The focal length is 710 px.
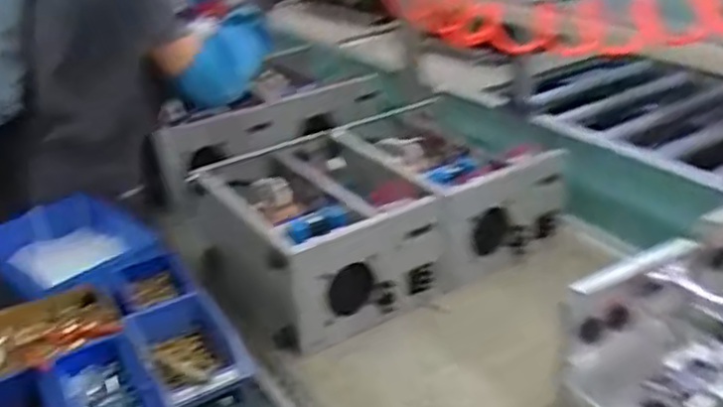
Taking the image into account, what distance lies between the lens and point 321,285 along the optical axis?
1017 millimetres

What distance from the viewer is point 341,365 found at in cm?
103.2

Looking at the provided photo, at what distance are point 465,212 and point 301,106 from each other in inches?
21.93

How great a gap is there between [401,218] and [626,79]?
1.287 m

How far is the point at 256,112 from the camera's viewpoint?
1490 mm

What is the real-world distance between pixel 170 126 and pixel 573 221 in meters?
0.856

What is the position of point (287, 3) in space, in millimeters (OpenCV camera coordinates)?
(-265, -717, 2550)

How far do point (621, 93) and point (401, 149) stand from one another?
0.927 metres

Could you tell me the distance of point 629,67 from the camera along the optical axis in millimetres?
2086

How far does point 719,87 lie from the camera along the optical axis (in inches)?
76.28

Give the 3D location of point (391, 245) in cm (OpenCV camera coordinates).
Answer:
(4.4, 6.2, 103.8)

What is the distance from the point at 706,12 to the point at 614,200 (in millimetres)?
635

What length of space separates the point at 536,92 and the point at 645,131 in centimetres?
31.2

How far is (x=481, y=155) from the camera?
4.088ft

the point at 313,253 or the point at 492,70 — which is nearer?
the point at 313,253

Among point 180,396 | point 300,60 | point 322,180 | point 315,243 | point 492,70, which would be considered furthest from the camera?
point 492,70

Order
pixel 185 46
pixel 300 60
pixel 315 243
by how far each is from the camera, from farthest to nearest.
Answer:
1. pixel 300 60
2. pixel 185 46
3. pixel 315 243

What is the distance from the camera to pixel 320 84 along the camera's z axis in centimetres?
160.8

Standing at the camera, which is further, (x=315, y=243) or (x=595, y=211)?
(x=595, y=211)

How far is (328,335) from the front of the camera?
1059 millimetres

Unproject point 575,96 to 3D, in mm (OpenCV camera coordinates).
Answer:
(615, -307, 2044)

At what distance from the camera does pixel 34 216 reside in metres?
1.326
